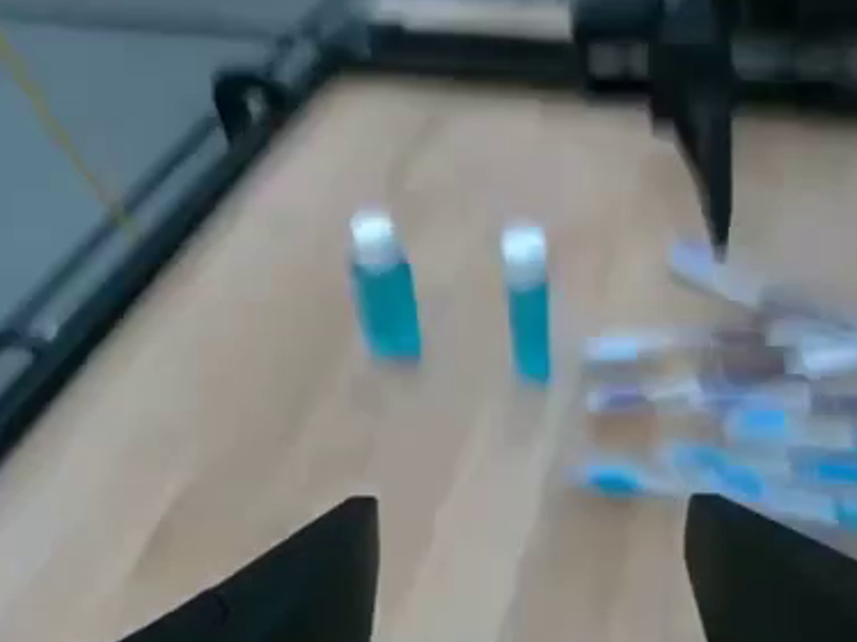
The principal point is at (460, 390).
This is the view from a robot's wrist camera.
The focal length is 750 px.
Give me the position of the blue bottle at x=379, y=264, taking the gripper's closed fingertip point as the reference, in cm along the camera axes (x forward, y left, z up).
[28.8, 5.3, 8.6]

